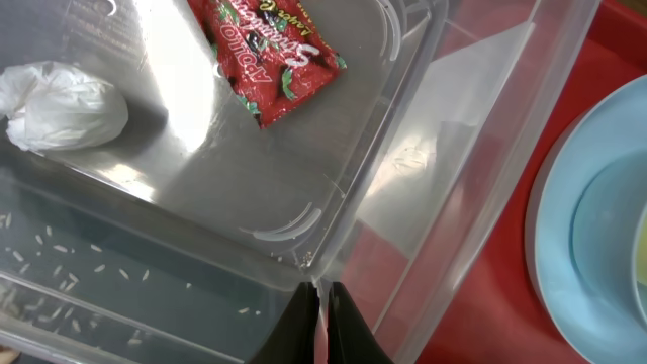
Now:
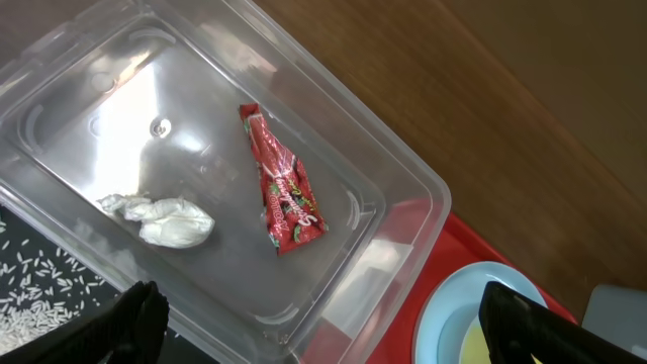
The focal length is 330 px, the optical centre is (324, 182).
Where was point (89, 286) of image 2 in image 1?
out of view
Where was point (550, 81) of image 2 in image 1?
out of view
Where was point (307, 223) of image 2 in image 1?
[303, 62]
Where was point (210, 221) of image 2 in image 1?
[101, 87]
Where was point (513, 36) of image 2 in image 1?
out of view
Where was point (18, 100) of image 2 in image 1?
out of view
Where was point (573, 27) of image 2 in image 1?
out of view
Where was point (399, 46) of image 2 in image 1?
out of view
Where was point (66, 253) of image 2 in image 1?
out of view
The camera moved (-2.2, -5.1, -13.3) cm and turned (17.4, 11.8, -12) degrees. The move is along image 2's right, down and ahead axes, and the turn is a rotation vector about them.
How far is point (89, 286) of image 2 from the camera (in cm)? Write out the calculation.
In image 1: out of view, so can't triangulate
Estimated depth ≈ 25.0 cm
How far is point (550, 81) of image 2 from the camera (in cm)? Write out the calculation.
In image 1: out of view, so can't triangulate
Estimated depth ≈ 45.1 cm
